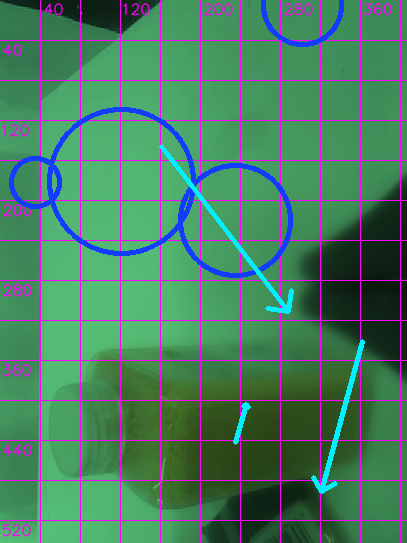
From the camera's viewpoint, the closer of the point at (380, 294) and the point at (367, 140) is the point at (380, 294).
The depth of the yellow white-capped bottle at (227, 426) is 24.1 centimeters.
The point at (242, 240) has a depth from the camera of 39.5 centimeters.
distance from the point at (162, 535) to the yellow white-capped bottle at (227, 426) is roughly 26.9 centimeters
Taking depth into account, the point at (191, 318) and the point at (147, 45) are 25.5 centimeters apart.
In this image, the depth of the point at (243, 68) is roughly 40.1 centimeters.
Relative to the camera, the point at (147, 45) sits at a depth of 50.9 centimeters.
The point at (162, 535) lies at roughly 45.6 centimeters from the camera.
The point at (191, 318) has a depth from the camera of 43.8 centimeters.
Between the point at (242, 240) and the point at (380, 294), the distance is 31.0 centimeters.
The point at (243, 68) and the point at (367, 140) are 12.8 centimeters apart.
